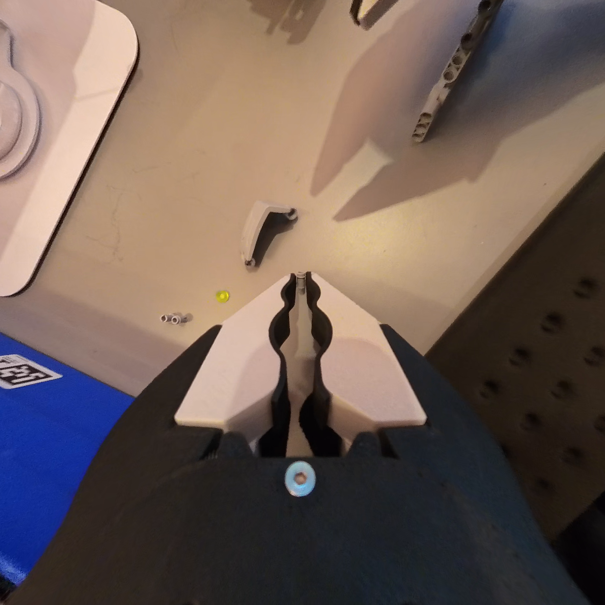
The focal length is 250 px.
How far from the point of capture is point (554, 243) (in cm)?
12.8

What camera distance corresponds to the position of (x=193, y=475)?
0.163 ft

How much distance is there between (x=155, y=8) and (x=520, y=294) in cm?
29.8

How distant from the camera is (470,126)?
0.147 m

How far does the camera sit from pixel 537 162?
14.2 centimetres

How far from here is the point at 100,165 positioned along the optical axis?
0.607 ft

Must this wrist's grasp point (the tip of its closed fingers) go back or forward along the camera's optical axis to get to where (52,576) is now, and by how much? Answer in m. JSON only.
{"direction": "back", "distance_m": 0.111}

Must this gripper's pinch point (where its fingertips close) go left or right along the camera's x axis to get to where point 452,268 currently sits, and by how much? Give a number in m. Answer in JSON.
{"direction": "right", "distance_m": 0.088}

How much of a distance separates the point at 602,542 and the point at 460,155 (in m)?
0.215

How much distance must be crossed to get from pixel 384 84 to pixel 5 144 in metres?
0.267

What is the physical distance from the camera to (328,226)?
0.160 m

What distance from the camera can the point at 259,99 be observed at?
16.7 centimetres

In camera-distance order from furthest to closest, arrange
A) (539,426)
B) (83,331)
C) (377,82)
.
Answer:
(83,331), (377,82), (539,426)

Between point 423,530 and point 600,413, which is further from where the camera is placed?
point 600,413

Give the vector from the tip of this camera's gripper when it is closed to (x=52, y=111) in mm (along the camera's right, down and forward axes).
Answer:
(-184, -125, 35)

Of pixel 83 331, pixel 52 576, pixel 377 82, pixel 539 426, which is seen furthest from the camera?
pixel 83 331

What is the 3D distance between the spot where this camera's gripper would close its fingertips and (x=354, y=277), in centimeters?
3.3

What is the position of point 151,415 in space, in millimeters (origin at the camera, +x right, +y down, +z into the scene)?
(-38, 29, 64)

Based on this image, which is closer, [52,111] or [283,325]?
[283,325]

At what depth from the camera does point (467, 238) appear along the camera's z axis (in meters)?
0.148

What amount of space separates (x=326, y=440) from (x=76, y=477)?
0.122 m

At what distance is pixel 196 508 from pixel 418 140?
187mm

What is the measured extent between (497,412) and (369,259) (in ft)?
0.338

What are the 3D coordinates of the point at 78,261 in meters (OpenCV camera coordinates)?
(-0.165, -0.030, 0.188)

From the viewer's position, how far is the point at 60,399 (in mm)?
147

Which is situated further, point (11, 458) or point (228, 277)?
point (228, 277)

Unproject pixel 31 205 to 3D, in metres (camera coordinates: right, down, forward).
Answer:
(-0.202, -0.073, 0.190)
